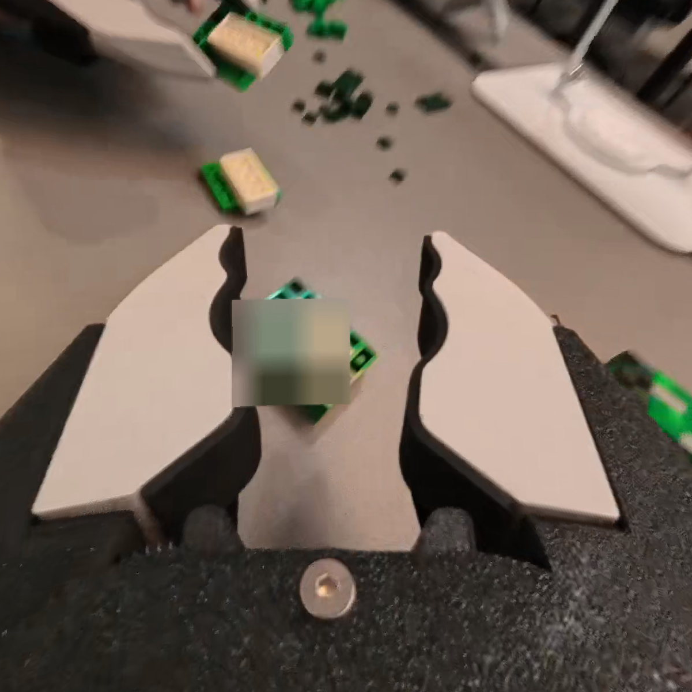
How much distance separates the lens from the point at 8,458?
68mm

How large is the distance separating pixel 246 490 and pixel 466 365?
0.11m

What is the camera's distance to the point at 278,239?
8.97 inches

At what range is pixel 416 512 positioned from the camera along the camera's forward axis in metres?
0.18

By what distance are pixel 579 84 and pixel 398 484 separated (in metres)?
0.46

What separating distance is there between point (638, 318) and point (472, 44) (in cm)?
33.8

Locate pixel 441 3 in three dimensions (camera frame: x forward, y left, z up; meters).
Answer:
(0.476, -0.111, 0.393)

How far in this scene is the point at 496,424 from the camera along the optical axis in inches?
2.97

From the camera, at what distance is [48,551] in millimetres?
60

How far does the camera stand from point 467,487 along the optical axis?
0.231ft

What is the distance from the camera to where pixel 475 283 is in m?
0.10

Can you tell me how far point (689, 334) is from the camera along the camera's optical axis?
0.28 meters

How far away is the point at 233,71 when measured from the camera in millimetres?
205

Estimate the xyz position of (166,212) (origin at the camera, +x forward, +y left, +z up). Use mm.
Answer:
(216, 87, 66)

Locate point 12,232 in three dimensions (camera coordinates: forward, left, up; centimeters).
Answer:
(18.6, 14.0, 4.8)
